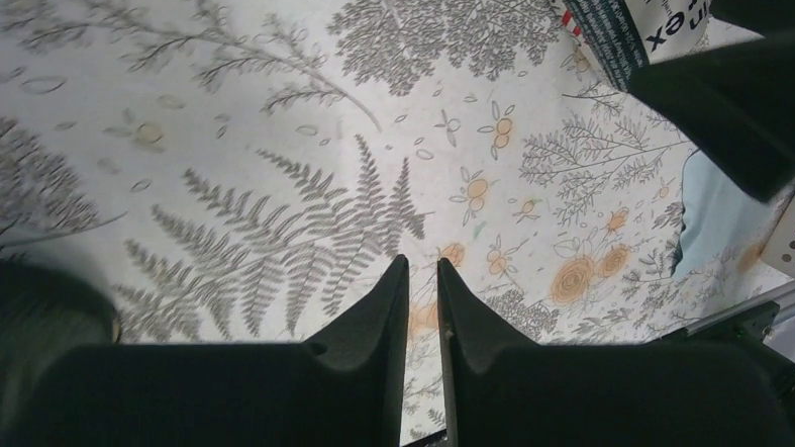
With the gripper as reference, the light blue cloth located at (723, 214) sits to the right.
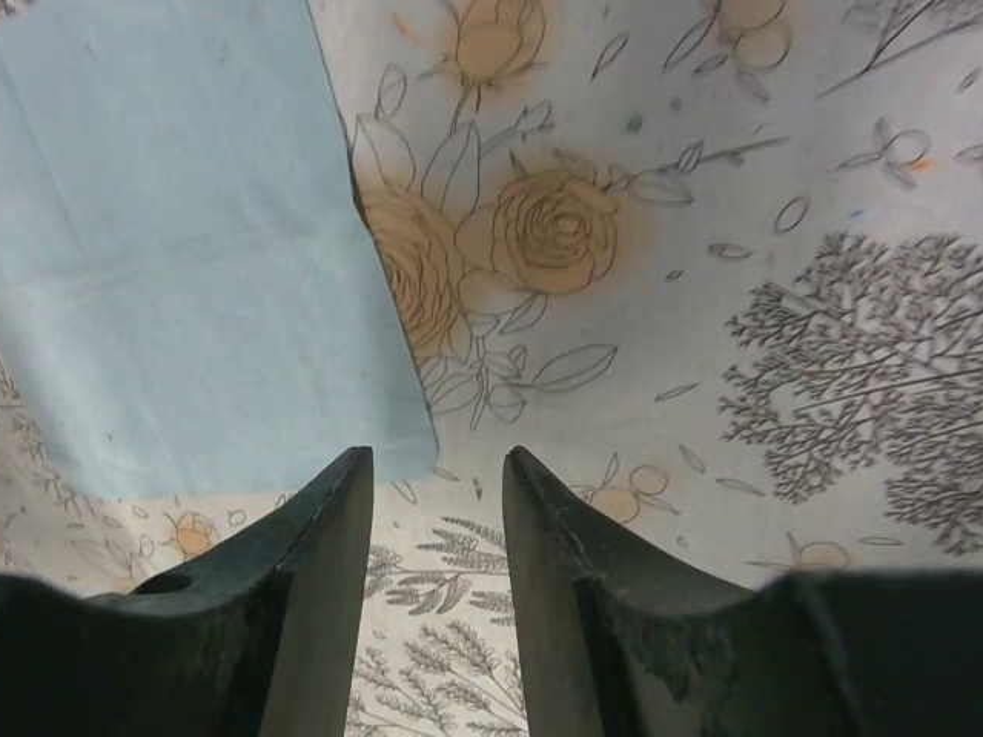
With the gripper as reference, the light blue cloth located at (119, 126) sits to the left.
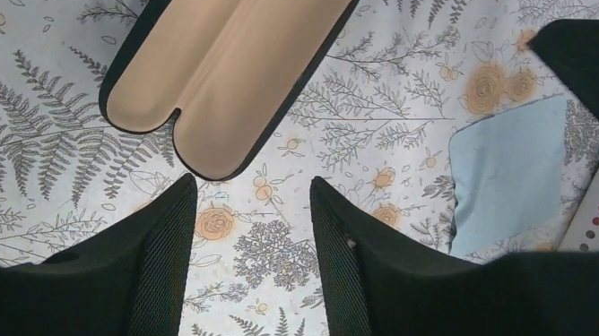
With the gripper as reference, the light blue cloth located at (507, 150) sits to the right.
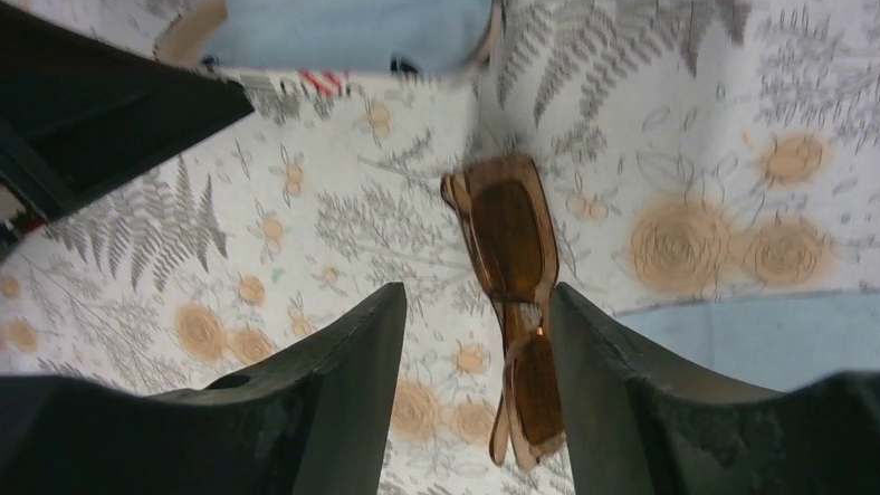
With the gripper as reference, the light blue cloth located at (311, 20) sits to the left.
